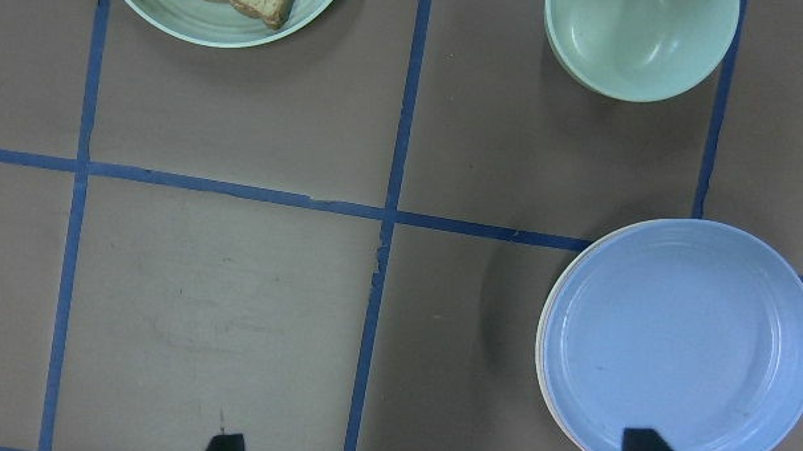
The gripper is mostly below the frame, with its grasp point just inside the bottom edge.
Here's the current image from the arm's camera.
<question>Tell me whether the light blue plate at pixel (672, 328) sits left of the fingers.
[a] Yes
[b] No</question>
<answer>[b] No</answer>
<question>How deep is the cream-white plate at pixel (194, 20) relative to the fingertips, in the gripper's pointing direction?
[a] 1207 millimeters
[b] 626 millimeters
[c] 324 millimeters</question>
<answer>[c] 324 millimeters</answer>
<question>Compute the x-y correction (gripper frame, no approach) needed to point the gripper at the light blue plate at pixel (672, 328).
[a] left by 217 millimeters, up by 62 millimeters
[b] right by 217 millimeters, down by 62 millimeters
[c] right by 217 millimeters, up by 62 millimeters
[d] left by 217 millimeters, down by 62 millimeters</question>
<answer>[b] right by 217 millimeters, down by 62 millimeters</answer>
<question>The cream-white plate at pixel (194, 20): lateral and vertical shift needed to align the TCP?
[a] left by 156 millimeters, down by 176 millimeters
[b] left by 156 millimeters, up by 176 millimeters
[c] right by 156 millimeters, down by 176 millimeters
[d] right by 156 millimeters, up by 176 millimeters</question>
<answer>[b] left by 156 millimeters, up by 176 millimeters</answer>
